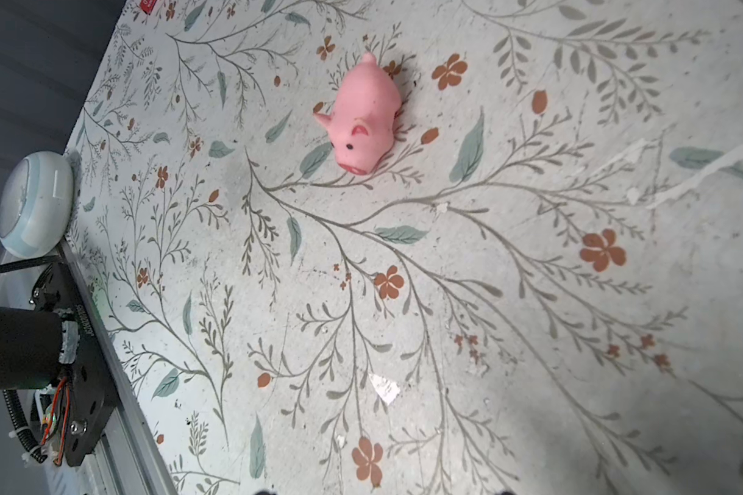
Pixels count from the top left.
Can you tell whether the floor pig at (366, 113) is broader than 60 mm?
No.

